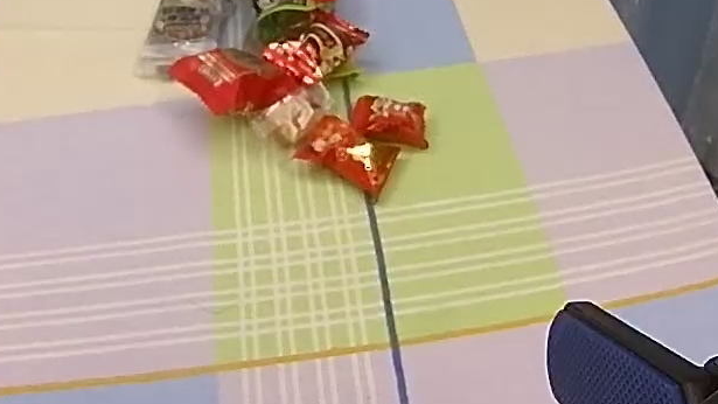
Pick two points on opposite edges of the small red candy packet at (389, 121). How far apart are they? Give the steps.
Actual size ≈ 3.8 cm
Endpoints: (350, 116), (425, 126)
Apparent size = √((425 − 350)² + (126 − 116)²) = 76 px
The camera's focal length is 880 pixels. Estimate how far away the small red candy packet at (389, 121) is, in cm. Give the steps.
Depth = focal length × actual size / apparent size = 880 × 3.8 / 76 = 44.0 cm
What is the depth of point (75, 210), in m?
0.419
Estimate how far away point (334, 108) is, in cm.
46.4
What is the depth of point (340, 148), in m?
0.413
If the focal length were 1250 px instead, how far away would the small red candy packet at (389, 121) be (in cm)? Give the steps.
Depth = focal length × actual size / apparent size = 1250 × 3.8 / 76 = 62.5 cm
